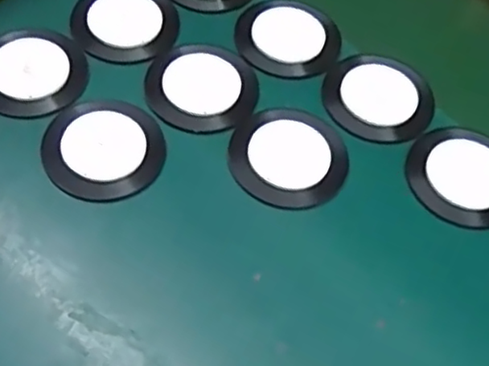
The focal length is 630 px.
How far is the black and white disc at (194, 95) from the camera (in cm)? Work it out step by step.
Opposite edges: (144, 89), (258, 89)
Actual size ≈ 10.1 cm
Size in the image = 258 - 144 = 114 px
Depth = focal length · actual size / size in the image = 630 · 10.1 / 114 = 55.8 cm
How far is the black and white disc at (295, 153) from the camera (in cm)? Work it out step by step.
Opposite edges: (227, 160), (349, 160)
Actual size ≈ 10.3 cm
Size in the image = 349 - 227 = 122 px
Depth = focal length · actual size / size in the image = 630 · 10.3 / 122 = 53.2 cm
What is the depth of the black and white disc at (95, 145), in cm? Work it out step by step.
Opposite edges: (40, 151), (166, 151)
Actual size ≈ 10.5 cm
Size in the image = 166 - 40 = 126 px
Depth = focal length · actual size / size in the image = 630 · 10.5 / 126 = 52.5 cm
